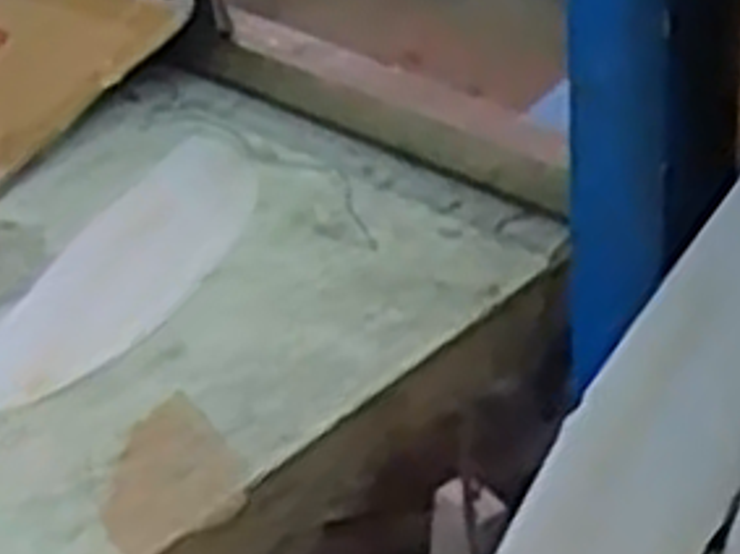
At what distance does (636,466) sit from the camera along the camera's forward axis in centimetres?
61.6

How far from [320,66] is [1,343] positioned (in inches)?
9.38

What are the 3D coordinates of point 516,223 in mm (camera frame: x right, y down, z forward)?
(66, -24, 777)

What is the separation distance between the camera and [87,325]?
740 mm

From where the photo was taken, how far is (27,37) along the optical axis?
0.910 meters

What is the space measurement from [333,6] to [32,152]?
21.7 centimetres

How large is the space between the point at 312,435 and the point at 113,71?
28.9 cm

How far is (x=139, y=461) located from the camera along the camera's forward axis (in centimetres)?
65.9

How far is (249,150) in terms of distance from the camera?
2.797 feet

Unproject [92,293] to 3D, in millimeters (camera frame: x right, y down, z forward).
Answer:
(-123, 7, 762)

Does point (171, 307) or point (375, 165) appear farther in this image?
point (375, 165)

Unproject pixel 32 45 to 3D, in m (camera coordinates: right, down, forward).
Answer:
(-0.179, -0.123, 0.905)

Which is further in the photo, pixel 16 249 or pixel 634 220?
pixel 16 249

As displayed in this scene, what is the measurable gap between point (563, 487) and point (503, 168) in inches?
9.07

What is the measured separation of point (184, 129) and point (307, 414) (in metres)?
0.243

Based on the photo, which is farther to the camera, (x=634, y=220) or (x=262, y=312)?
(x=262, y=312)

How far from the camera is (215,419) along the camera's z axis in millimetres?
684

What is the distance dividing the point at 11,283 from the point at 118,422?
4.97 inches

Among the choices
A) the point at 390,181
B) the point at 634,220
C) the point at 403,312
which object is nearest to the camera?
the point at 634,220

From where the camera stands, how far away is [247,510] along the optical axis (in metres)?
0.648

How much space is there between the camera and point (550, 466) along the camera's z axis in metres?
0.605

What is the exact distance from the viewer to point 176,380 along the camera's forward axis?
0.702 metres

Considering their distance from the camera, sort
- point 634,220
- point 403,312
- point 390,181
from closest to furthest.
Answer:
point 634,220 < point 403,312 < point 390,181
